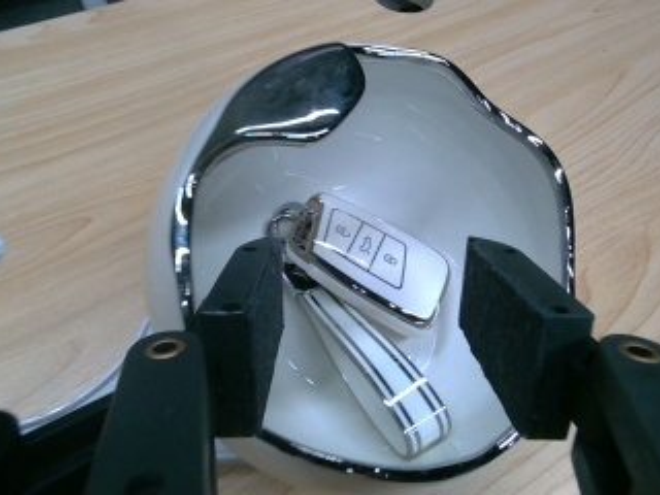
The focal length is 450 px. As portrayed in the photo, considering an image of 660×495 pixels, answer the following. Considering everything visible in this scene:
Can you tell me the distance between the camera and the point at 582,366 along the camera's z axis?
0.243 feet

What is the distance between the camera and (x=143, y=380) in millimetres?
62

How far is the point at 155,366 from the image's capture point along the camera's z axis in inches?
2.54

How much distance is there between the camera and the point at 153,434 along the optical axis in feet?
0.173

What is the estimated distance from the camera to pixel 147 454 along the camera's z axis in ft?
0.164

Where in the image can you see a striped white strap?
(378, 376)

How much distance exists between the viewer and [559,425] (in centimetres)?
7.8

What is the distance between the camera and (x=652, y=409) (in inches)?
2.26

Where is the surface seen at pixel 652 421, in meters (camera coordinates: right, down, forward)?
(0.040, 0.022, 0.055)

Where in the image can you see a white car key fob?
(368, 256)

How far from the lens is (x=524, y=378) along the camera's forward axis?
0.079m

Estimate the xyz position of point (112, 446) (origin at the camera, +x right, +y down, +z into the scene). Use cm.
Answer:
(-2.5, 2.3, 5.1)
